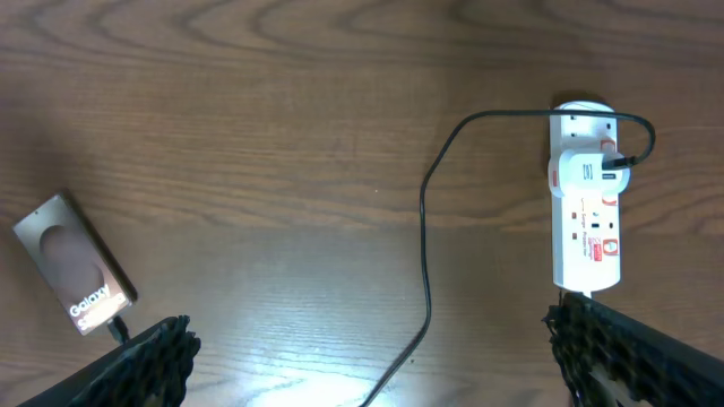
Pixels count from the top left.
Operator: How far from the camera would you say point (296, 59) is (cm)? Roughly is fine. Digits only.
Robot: 44
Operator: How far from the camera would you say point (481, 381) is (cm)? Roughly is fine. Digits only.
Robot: 42
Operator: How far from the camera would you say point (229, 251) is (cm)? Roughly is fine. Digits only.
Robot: 44
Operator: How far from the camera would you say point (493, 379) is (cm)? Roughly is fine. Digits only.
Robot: 42
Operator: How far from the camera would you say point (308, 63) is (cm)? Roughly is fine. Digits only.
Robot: 44
